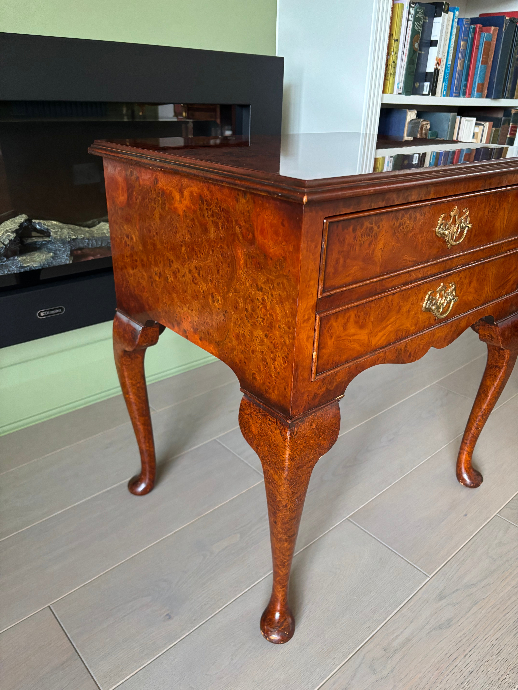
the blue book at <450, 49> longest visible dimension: 0.8 ft.
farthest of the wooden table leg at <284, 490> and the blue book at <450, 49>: The blue book.
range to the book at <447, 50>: 6.2 ft.
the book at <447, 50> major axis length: 0.8 ft.
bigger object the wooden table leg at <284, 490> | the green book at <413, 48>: The wooden table leg.
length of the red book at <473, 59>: 0.7 ft.
